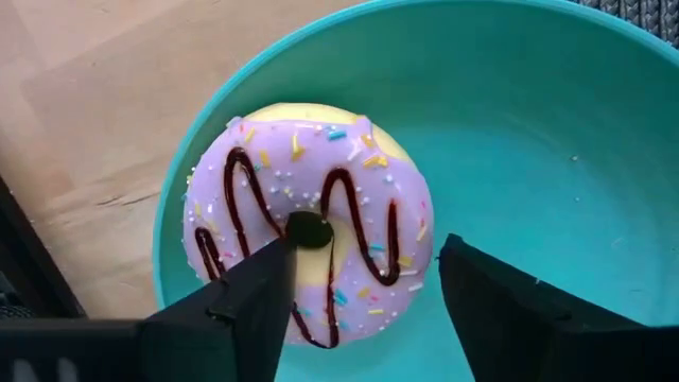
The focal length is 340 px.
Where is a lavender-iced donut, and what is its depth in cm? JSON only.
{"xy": [283, 166], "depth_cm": 9.5}
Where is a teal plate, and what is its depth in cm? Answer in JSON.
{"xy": [520, 89], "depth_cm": 10.8}
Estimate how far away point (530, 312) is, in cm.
6.3
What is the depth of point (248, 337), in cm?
6.4
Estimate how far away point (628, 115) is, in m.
0.104
